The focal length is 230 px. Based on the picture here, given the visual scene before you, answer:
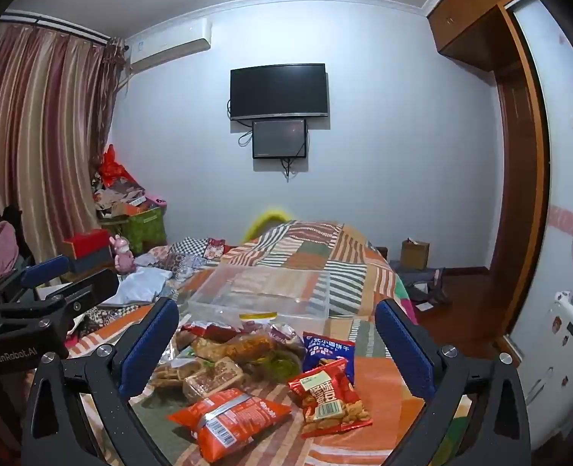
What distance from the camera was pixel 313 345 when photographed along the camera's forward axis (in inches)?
13.19

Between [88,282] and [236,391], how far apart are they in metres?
0.208

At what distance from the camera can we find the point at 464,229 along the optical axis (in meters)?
1.687

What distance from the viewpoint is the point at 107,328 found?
378mm

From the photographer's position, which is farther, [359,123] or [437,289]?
[359,123]

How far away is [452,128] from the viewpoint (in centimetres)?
147.1

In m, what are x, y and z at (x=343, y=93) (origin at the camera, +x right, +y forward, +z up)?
(0.439, 1.523, 1.053)

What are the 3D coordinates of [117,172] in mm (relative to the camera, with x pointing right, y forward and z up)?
(-1583, 1739, 577)

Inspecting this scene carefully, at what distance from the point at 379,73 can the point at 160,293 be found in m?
2.042

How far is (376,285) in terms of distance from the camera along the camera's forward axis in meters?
0.612

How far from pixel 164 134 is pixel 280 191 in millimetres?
1156

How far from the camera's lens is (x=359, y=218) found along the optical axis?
177.5cm

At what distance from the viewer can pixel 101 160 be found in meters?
1.650

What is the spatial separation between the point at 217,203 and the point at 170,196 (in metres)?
0.464

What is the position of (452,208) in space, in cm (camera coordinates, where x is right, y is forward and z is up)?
(143.8, 165.7, 21.2)

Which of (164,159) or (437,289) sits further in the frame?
(164,159)

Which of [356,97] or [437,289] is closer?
[437,289]

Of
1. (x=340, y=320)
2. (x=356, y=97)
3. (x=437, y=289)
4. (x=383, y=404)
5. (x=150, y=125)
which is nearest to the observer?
(x=383, y=404)

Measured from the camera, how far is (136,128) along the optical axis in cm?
173.2

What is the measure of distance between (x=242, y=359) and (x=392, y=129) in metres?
1.821

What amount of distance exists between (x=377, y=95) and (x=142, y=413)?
204.4 cm

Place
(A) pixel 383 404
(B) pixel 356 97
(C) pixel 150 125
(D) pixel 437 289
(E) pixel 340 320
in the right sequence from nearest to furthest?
1. (A) pixel 383 404
2. (E) pixel 340 320
3. (D) pixel 437 289
4. (B) pixel 356 97
5. (C) pixel 150 125

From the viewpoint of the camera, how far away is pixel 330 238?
0.879m
